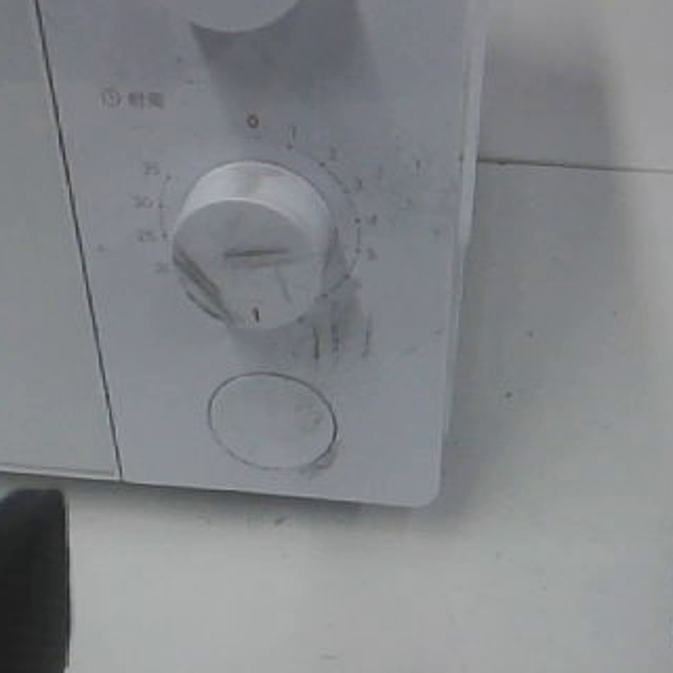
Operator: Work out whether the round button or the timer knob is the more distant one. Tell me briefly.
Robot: The round button, by depth.
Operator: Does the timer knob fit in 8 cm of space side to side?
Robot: Yes
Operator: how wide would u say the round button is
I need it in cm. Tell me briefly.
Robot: Maybe 3.5 cm.
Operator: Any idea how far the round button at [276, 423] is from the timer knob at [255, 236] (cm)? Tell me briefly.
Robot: Estimated: 7.3 cm.
